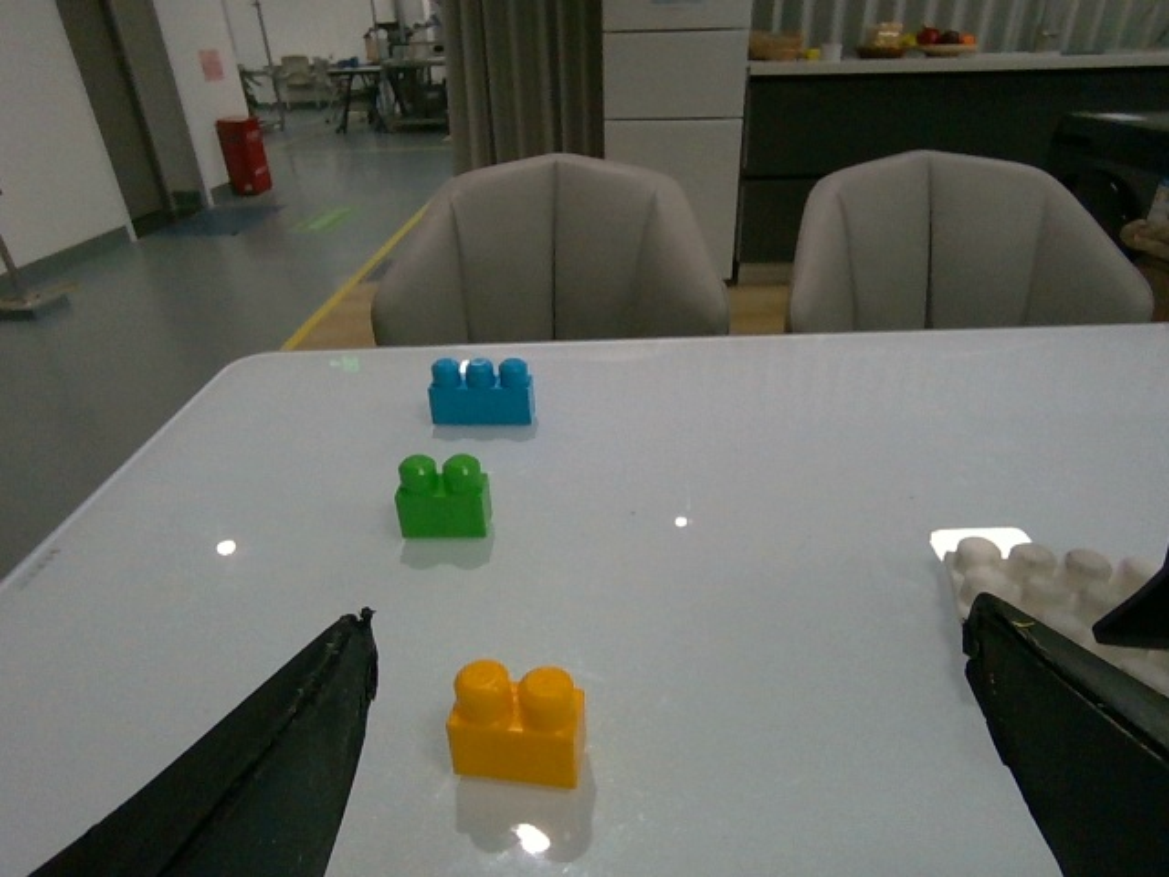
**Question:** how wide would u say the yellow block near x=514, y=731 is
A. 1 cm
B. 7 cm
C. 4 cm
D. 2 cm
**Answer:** B

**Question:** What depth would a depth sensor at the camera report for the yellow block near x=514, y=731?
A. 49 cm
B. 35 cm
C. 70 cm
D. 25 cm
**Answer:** B

